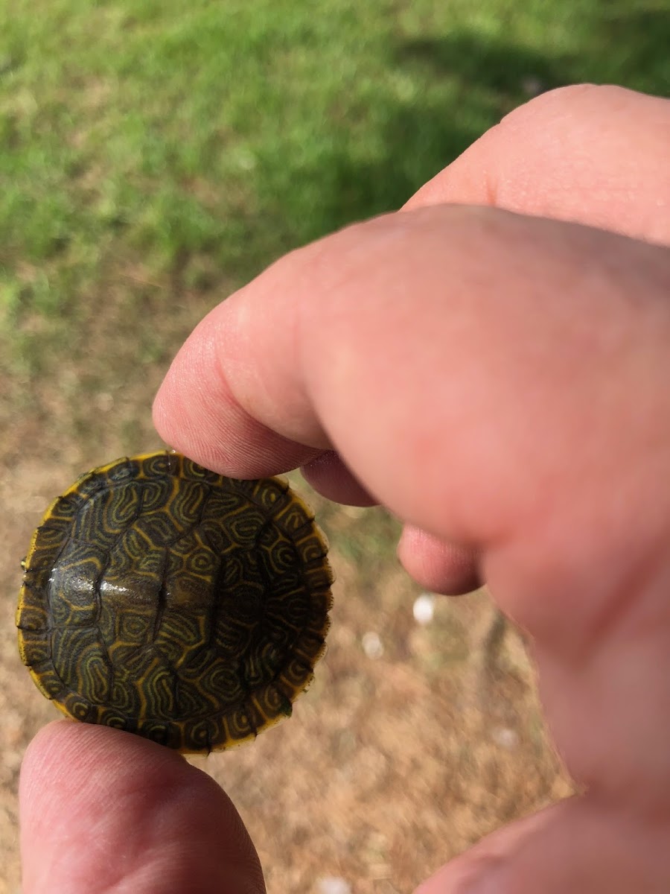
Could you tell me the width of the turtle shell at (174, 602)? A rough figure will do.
3 centimetres
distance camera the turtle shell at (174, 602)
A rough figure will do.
9 centimetres
